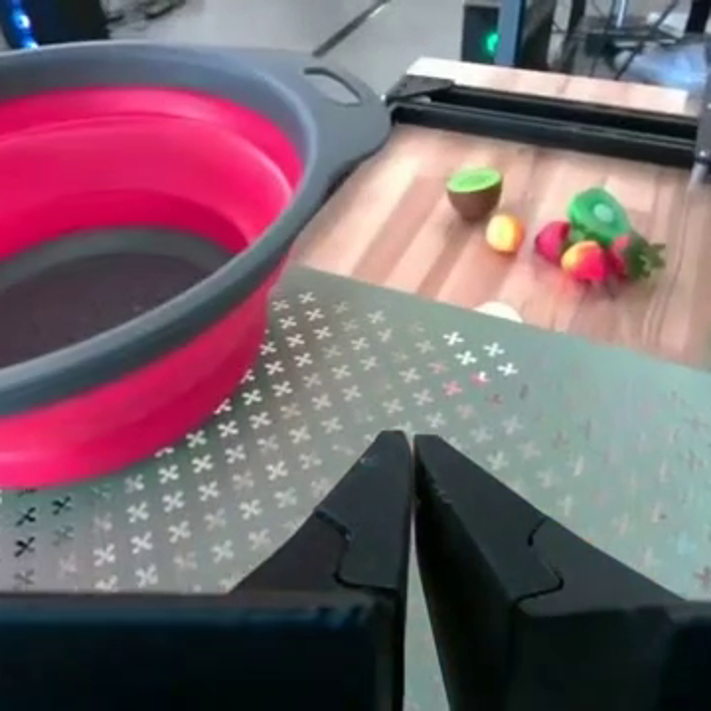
depth at the kiwi located at (473, 188) (cm):
54.2
the kiwi located at (473, 188) breadth (cm):
4.5
